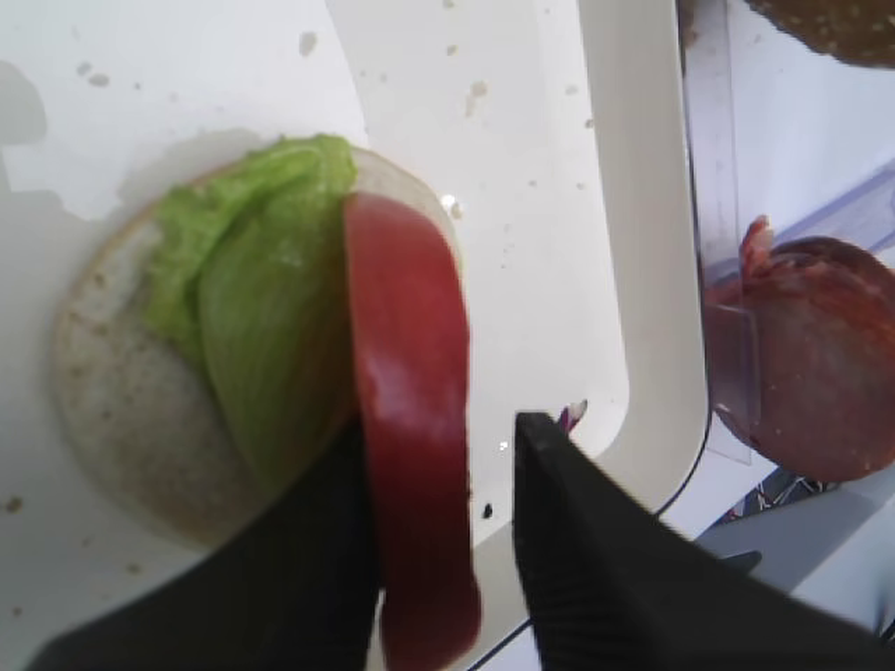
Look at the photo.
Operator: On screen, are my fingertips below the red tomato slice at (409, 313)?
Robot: Yes.
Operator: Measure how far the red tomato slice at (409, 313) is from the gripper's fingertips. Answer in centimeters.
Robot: The fingertips are 3.6 cm from the red tomato slice at (409, 313).
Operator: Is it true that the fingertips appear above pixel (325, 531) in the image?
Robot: Yes.
